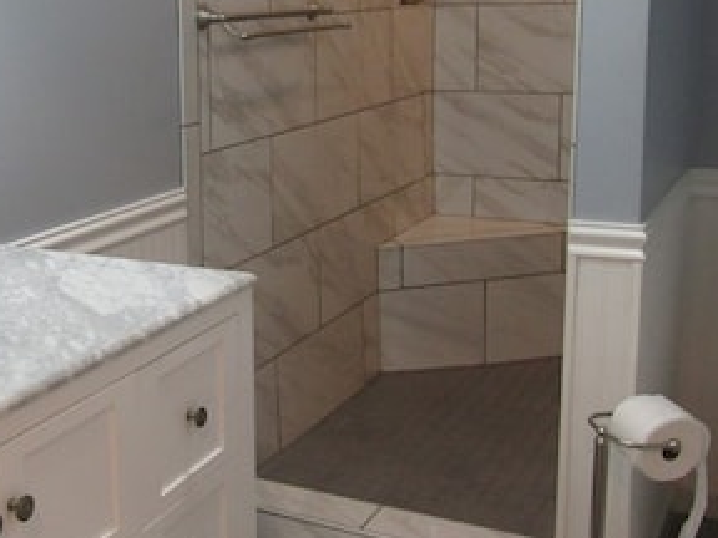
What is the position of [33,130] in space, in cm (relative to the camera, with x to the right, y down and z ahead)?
(-59, -25, 194)

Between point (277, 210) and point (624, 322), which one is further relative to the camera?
point (277, 210)

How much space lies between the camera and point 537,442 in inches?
130

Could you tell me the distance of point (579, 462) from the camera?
2.34 m

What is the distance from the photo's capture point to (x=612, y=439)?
7.06ft

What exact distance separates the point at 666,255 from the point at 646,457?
22.9 inches

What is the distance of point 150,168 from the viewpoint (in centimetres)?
234

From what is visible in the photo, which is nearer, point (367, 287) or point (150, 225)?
point (150, 225)

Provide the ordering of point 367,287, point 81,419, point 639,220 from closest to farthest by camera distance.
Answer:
point 81,419, point 639,220, point 367,287

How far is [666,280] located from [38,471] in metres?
1.75

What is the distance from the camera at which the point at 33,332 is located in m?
1.30

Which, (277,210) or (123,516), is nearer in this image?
(123,516)

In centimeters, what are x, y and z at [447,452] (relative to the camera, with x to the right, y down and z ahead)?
(24, 51, 320)

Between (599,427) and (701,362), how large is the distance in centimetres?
82

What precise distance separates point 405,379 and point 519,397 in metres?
0.38

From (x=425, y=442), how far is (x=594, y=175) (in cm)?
128

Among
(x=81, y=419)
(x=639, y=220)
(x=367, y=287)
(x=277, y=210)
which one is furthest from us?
(x=367, y=287)

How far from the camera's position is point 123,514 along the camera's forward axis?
1.34 m

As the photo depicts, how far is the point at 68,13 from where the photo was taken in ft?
6.59

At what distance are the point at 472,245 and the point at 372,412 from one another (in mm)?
715

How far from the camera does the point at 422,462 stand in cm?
313

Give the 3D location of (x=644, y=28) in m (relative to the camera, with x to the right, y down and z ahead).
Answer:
(0.52, -0.44, 2.10)

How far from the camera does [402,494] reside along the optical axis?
9.61 feet
